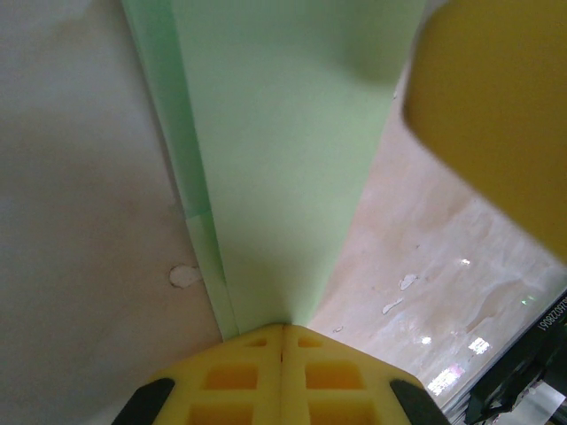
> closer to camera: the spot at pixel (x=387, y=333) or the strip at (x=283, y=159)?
strip at (x=283, y=159)
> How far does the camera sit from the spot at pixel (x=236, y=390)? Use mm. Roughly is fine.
61
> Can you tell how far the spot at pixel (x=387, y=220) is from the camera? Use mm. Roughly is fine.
99
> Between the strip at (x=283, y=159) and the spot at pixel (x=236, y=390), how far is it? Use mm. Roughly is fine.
43
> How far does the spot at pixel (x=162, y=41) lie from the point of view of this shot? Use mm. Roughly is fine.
48
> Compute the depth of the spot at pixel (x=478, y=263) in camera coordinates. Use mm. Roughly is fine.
152
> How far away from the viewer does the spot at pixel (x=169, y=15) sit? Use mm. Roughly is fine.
47
